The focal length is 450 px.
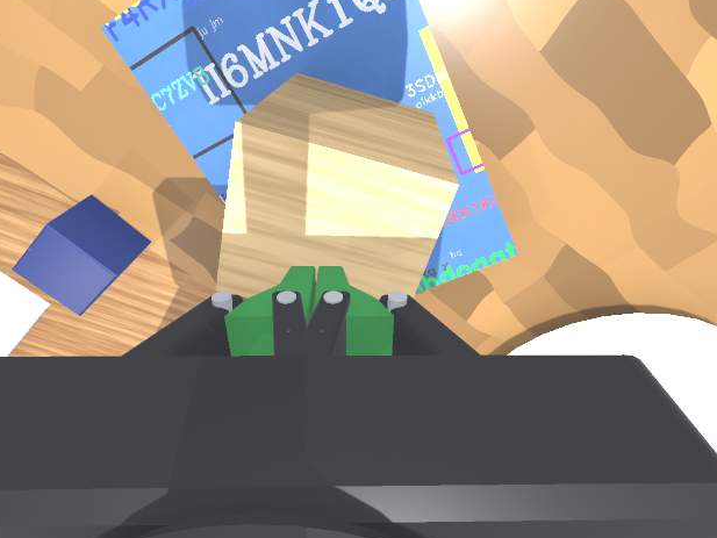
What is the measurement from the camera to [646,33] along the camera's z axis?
0.654ft

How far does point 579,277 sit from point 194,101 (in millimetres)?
231

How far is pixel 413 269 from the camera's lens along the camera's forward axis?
14.0 cm

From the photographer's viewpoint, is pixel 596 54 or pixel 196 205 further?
pixel 196 205

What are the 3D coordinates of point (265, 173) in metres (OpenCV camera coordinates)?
(-0.026, -0.027, 0.127)

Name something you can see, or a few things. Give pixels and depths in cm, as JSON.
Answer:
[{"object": "block", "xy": [334, 189], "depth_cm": 12.8}, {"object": "cube", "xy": [80, 253], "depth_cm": 23.2}, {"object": "book", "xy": [322, 38], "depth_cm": 18.9}]

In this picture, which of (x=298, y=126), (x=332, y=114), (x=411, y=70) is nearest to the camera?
(x=298, y=126)

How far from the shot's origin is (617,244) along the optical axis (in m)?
0.254

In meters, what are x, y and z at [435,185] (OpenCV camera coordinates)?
(0.021, -0.023, 0.125)

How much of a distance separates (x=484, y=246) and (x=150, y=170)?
18.7 cm

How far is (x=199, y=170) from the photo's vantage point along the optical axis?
247 mm

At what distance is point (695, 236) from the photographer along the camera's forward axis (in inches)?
9.78

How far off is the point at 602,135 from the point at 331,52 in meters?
0.140

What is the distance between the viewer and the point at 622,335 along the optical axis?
0.272 m

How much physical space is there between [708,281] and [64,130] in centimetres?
37.4

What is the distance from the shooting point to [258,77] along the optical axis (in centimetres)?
19.8

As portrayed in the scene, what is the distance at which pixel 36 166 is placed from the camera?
0.829 ft

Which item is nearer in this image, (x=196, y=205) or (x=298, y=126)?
(x=298, y=126)
